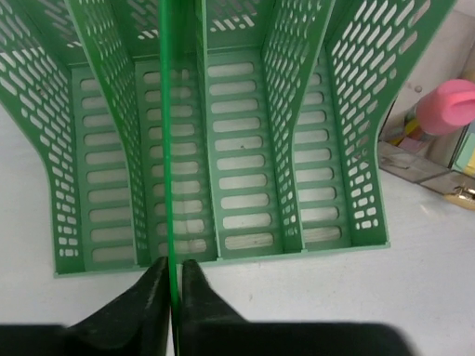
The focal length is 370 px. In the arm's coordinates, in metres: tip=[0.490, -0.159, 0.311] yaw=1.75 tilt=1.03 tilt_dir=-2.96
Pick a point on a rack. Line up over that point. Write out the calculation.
Rack: pixel (244, 167)
Spot straight below the gripper: (187, 274)
Error right in the image: about 0.068 m
Error up in the image: about 0.128 m
Image right, in the arm's axes = (cos(yaw), sin(yaw)) = (cos(1.75), sin(1.75)) = (-0.178, 0.984)
Image up, in the arm's axes = (-sin(yaw), cos(yaw)) = (-0.984, -0.178)
Move = error right * image right + error up * image up = 0.068 * (-0.178, 0.984) + 0.128 * (-0.984, -0.178) = (-0.138, 0.044) m
New position = tip + move = (0.490, -0.159) + (-0.138, 0.044) = (0.352, -0.115) m
Length of the move = sqrt((-0.138)^2 + 0.044^2) = 0.145 m
Lined up before the move (within 0.02 m)? 0.145 >= 0.02, so no
